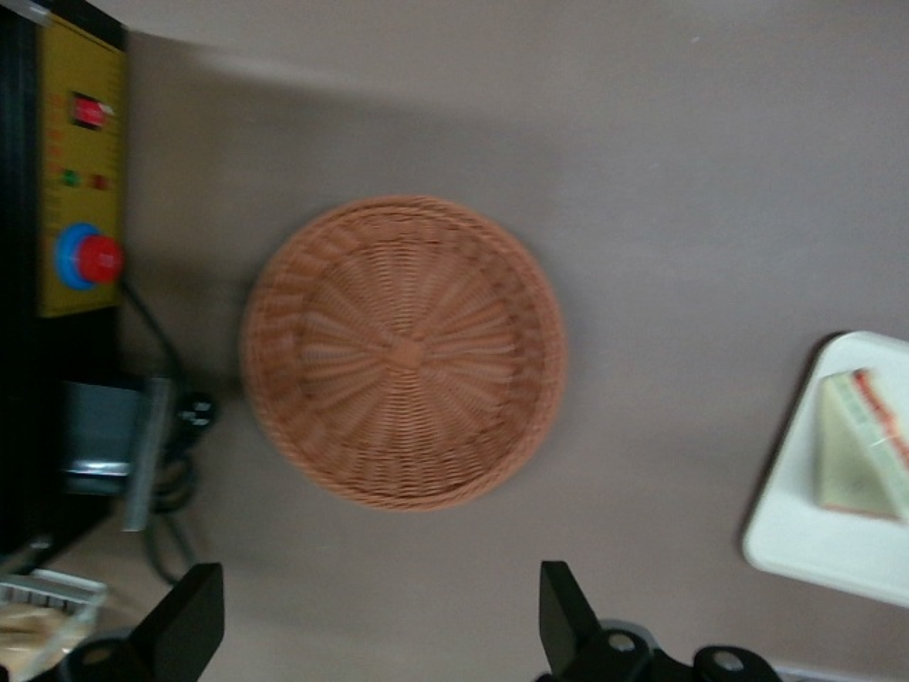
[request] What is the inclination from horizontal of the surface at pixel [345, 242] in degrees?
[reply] around 52 degrees
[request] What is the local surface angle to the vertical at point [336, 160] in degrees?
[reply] around 90 degrees
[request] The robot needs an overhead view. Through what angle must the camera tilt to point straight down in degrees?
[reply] around 11 degrees
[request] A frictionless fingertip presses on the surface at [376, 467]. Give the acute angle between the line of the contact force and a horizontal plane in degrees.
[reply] around 39 degrees
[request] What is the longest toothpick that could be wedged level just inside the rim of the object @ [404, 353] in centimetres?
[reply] around 27.3 cm
